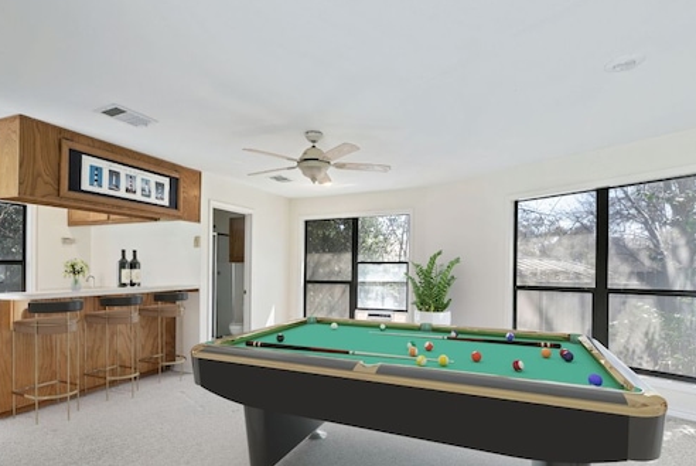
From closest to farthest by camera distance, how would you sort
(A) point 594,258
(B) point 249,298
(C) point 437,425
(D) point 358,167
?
(C) point 437,425, (D) point 358,167, (A) point 594,258, (B) point 249,298

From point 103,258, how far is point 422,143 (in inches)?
180

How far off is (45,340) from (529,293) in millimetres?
4995

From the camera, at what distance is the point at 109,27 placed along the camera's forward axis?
2.01 m

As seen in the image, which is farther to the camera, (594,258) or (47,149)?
(594,258)

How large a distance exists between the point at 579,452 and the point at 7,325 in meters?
4.22

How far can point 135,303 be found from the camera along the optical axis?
3.95 m

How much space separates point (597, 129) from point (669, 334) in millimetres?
1984

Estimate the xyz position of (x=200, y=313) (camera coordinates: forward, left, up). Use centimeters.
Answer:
(497, 180, -98)

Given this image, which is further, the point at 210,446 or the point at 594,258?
the point at 594,258

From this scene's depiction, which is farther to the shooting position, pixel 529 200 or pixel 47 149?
pixel 529 200

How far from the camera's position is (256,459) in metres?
2.41

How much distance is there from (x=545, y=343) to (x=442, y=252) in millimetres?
2900

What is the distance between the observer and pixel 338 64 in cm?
238

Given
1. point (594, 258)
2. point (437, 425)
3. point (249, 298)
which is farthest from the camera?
point (249, 298)

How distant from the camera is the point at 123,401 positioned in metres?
3.82

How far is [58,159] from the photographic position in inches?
134

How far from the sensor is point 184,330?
5084mm

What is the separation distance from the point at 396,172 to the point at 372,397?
3.48 m

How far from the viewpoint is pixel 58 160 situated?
133 inches

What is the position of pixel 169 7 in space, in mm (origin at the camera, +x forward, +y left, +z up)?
(1864, 809, 1016)

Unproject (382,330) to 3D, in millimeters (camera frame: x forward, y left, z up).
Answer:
(3127, -264, -746)

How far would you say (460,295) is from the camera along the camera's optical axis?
210 inches
